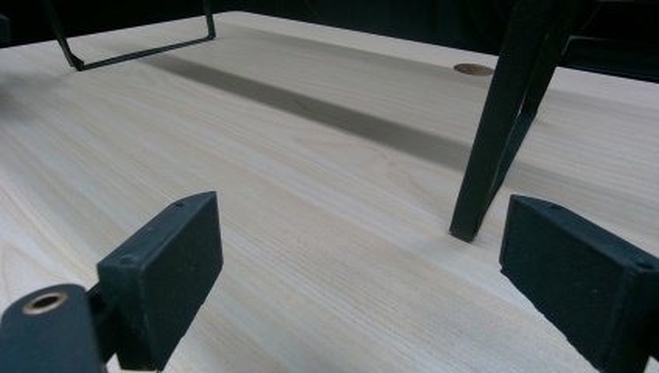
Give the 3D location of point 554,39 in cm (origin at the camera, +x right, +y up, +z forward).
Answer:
(10.9, 7.1, 16.3)

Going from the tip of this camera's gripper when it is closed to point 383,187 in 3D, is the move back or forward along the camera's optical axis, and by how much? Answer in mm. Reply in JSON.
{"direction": "forward", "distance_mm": 20}

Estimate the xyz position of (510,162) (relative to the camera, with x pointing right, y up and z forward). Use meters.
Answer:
(0.078, 0.010, 0.144)

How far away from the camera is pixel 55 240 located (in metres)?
0.11

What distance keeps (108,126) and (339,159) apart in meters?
0.12

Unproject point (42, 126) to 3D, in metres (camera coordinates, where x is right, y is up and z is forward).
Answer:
(-0.151, 0.031, 0.176)

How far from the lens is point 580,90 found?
0.733 feet

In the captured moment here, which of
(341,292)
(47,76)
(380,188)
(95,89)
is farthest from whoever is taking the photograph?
(47,76)

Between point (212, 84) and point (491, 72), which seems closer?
point (212, 84)

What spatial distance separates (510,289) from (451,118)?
0.12 metres

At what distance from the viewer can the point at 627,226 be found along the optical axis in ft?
0.37

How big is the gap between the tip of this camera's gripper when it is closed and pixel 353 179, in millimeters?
25

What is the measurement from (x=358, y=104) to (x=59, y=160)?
15.1cm

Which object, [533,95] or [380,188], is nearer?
[380,188]

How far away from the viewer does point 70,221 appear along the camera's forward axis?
4.53 inches

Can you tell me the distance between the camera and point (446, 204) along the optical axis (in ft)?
0.40

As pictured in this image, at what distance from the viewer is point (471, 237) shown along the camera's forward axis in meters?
0.11

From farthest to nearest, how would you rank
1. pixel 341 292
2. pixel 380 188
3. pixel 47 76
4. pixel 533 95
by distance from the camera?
1. pixel 47 76
2. pixel 533 95
3. pixel 380 188
4. pixel 341 292

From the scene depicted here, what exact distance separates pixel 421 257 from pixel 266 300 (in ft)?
0.15

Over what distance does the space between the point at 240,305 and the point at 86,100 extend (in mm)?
194

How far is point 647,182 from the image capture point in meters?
0.14

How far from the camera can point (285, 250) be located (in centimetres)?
10.4

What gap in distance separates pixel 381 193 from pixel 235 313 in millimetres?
68

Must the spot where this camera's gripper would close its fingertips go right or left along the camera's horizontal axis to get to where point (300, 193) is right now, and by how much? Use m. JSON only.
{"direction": "left", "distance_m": 0.020}

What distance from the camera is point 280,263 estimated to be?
100 mm

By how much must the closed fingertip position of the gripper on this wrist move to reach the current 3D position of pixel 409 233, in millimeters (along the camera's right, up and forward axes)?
(17, -9, -2)
